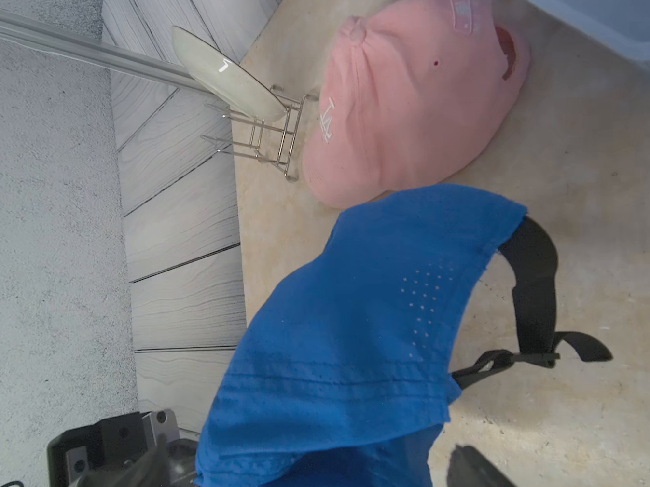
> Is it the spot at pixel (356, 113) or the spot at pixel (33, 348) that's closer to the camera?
The spot at pixel (356, 113).
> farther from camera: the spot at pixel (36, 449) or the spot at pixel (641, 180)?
The spot at pixel (36, 449).
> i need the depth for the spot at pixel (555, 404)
26.2 cm.
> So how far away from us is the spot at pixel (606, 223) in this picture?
24.1 cm.
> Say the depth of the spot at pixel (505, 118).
29.4 cm.
